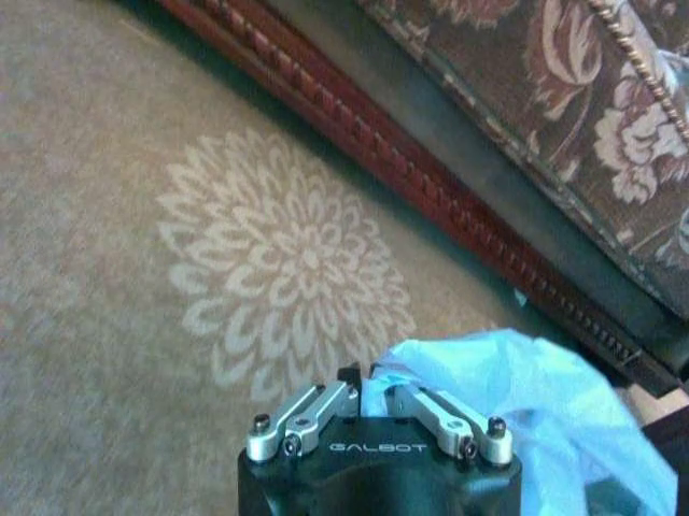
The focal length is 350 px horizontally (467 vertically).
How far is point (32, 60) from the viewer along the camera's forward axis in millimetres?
430

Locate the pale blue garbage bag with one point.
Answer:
(517, 399)

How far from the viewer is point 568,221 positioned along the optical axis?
74.6 cm

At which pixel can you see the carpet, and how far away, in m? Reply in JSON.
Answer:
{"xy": [215, 269], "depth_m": 0.446}

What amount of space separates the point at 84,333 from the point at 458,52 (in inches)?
19.64

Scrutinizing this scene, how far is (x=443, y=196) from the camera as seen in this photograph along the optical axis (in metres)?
0.681

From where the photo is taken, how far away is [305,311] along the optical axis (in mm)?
503

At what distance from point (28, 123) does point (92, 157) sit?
6.1 cm

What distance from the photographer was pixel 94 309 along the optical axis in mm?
341

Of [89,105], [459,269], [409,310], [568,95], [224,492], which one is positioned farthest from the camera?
[459,269]

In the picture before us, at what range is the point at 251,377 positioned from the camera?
15.93 inches

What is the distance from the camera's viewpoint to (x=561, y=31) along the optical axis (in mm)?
476

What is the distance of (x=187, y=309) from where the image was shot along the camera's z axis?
0.399m

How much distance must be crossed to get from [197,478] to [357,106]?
46.5 cm

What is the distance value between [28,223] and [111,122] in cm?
15.8

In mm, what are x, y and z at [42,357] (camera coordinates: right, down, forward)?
(-264, 62, 299)

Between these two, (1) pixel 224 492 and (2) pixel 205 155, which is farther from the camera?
(2) pixel 205 155

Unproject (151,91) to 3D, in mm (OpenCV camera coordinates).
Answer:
(-297, -191, 522)

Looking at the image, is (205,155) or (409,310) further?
(409,310)
